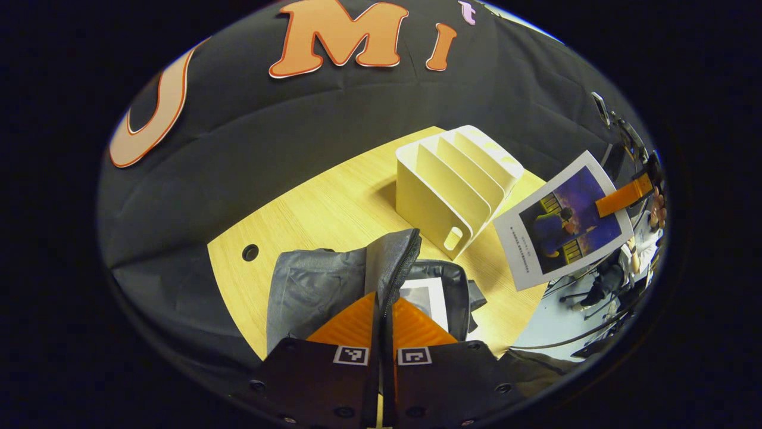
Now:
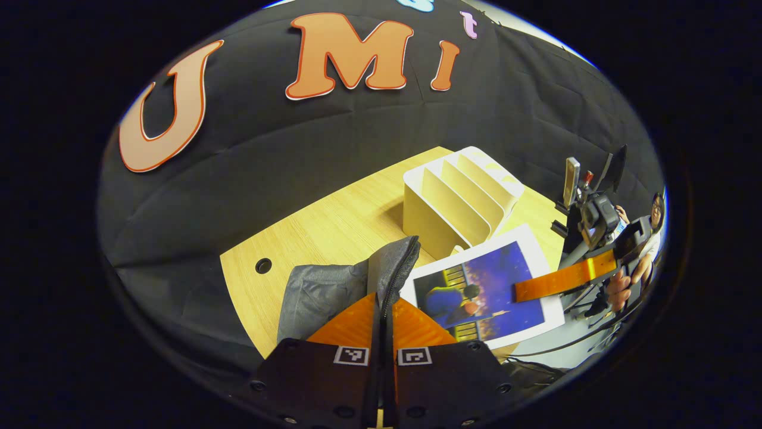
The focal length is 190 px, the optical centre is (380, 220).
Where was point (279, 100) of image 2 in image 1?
[263, 80]
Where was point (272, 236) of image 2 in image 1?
[259, 221]
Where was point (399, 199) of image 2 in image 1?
[392, 178]
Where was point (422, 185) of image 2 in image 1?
[416, 163]
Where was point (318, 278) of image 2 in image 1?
[307, 265]
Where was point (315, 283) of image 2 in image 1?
[303, 270]
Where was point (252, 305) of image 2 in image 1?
[240, 295]
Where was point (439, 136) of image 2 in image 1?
[435, 116]
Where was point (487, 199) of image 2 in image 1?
[486, 178]
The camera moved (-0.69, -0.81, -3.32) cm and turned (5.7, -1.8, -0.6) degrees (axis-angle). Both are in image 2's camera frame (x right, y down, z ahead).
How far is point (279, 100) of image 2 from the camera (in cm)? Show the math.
Match in image 1: (263, 80)
Lens distortion: too large to triangulate
Estimated depth ~ 29.0 cm
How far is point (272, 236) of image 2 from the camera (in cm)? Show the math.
Match in image 1: (259, 221)
Lens distortion: too large to triangulate
Estimated depth ~ 53.6 cm
